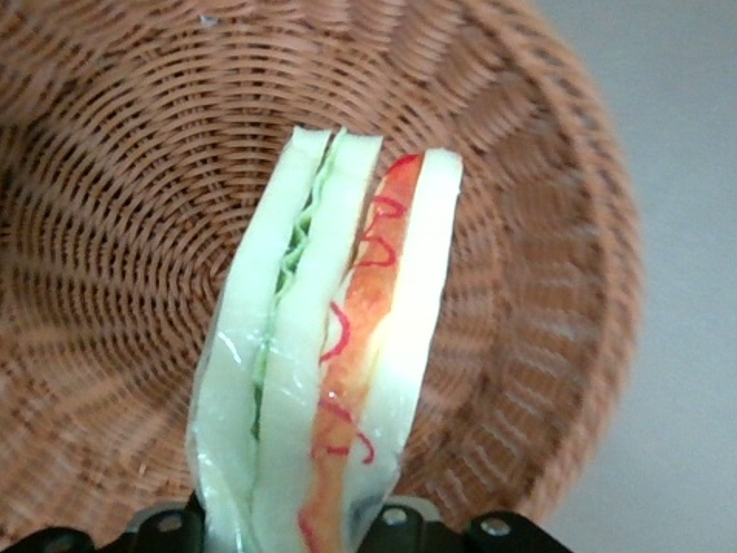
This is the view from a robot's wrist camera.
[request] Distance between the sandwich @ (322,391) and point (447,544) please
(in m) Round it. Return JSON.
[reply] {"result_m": 0.04}
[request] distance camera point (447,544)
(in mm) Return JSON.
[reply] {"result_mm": 104}
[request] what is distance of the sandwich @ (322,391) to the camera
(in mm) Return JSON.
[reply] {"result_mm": 117}
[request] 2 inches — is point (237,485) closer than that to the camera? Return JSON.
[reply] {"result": false}
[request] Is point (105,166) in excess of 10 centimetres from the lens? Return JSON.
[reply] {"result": true}
